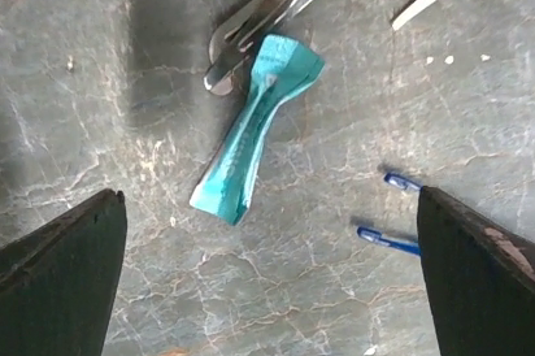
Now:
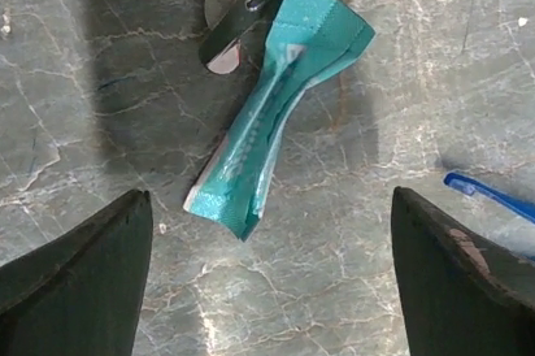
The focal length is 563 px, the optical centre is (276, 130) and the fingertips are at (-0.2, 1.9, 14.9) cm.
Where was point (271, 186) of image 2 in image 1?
[255, 185]
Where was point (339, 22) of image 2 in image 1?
[301, 57]
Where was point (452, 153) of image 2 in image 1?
[389, 159]
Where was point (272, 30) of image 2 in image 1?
[255, 64]
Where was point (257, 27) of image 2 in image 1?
[245, 63]
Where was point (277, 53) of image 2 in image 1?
[259, 80]
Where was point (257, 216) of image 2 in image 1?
[245, 210]
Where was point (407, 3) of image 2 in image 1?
[348, 47]
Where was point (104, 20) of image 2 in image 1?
[139, 59]
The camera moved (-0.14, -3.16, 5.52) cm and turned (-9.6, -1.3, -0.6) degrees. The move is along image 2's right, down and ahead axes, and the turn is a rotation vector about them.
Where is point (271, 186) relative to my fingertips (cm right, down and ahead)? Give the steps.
Match in image 1: (255, 185)
Lens distortion: small
Corrected for the turn = (255, 185) rotated by (9.6, 1.3, 0.6) degrees = (268, 90)
Shift in y = 90 - 186 = -96 px
Pixels from centre = 90 - 130 = -40 px
Depth = (focal length * move down - pixels from centre * move ahead) / shift = (563 * (-3.16) - (-40) * 5.52) / (-96) = (-1779.08 - (-220.8)) / (-96) = -1558.28 / (-96) = 16.2 cm
Right of the camera = (x - centre x) * depth / focal length = (271 - 276) * 16.2 / 563 = -0.1 cm
Down from the camera = (y - centre y) * depth / focal length = (186 - 130) * 16.2 / 563 = 1.6 cm
From the fingertips = (right, down, depth) - fingertips = (-0.1, 1.6, 16.2) - (-0.2, 1.9, 14.9) = (0.1, -0.3, 1.3) cm
Between the fingers? maybe
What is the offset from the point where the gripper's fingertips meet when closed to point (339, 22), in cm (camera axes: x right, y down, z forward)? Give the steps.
Match in image 1: (301, 57)
Lens distortion: small
Corrected for the turn = (301, 57) rotated by (9.6, 1.3, 0.6) degrees = (316, -42)
Shift in y = -42 - 22 = -64 px
Pixels from centre = -42 - 130 = -172 px
Depth = (focal length * move down - pixels from centre * move ahead) / shift = (563 * (-3.16) - (-172) * 5.52) / (-64) = (-1779.08 - (-949.44)) / (-64) = -829.64 / (-64) = 13.0 cm
Right of the camera = (x - centre x) * depth / focal length = (339 - 276) * 13.0 / 563 = 1.5 cm
Down from the camera = (y - centre y) * depth / focal length = (22 - 130) * 13.0 / 563 = -2.5 cm
From the fingertips = (right, down, depth) - fingertips = (1.5, -2.5, 13.0) - (-0.2, 1.9, 14.9) = (1.7, -4.4, -1.9) cm
Between the fingers? no
